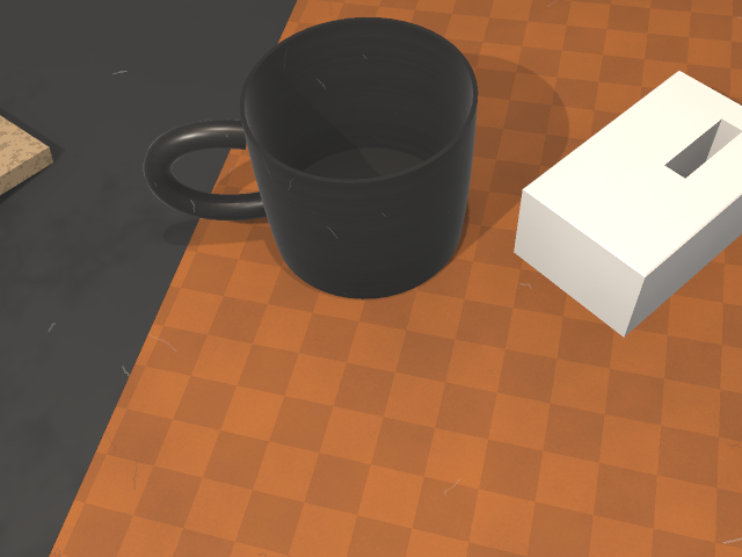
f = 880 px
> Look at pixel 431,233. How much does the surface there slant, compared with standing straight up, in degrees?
2
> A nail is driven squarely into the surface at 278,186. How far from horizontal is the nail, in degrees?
1
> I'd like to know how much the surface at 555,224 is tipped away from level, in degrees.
90
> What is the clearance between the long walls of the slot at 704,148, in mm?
8
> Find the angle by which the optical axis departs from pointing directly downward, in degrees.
36
